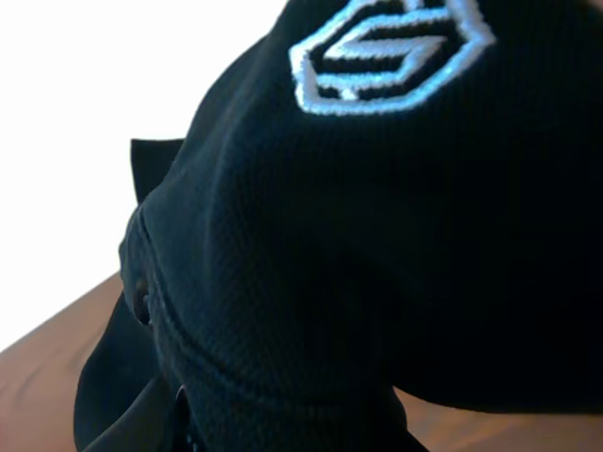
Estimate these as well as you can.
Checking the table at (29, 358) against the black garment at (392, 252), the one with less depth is the black garment.
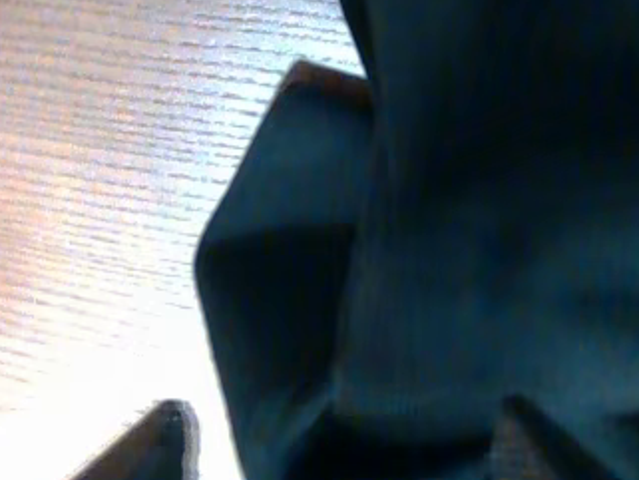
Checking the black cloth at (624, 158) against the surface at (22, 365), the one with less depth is the black cloth at (624, 158).
